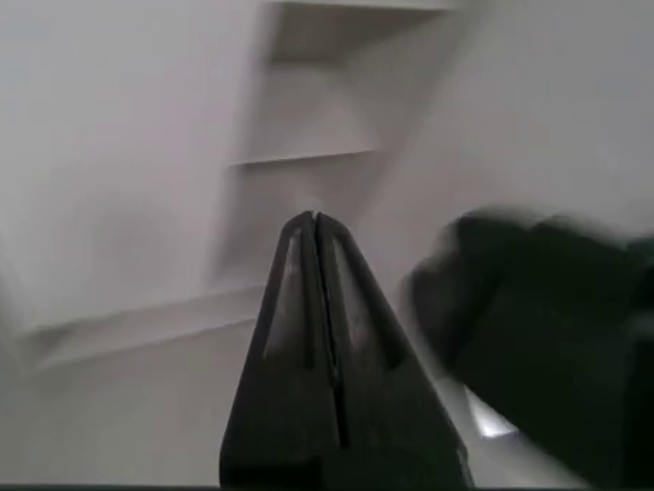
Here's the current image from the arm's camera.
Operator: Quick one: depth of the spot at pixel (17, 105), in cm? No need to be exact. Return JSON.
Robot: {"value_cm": 36}
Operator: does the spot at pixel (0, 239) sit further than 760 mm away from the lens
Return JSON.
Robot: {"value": false}
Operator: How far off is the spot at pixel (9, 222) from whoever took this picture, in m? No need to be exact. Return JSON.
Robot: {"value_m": 0.43}
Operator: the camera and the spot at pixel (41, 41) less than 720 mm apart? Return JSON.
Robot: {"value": true}
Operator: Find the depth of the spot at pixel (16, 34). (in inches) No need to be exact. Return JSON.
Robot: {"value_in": 13}
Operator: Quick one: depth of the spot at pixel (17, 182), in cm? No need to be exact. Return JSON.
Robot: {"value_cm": 40}
